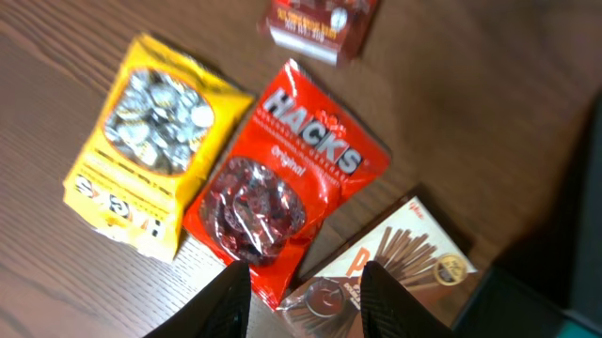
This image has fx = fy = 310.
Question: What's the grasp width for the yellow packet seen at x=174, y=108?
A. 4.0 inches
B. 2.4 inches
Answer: A

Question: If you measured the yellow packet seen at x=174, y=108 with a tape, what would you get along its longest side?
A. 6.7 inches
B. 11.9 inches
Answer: A

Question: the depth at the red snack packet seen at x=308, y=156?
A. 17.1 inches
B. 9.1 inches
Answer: B

